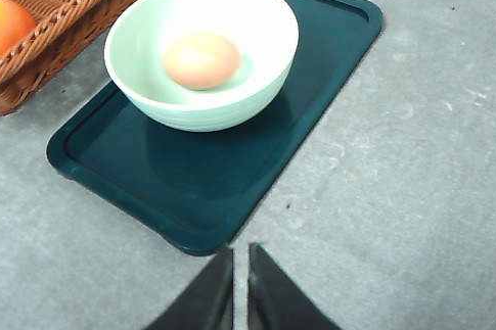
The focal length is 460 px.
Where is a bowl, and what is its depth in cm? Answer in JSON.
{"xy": [241, 9], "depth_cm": 35.9}
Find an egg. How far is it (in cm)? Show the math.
Location: (200, 60)
Endpoints: (163, 60), (239, 60)
Apparent span = 239 - 163 = 76 px
Actual span ~ 5.8 cm
Depth = focal length * actual span / apparent span = 460 * 5.8 / 76 = 35.1 cm
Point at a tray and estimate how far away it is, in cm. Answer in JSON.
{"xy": [193, 186], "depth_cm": 32.1}
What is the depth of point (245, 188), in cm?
31.6
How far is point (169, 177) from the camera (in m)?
0.328
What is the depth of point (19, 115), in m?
0.378
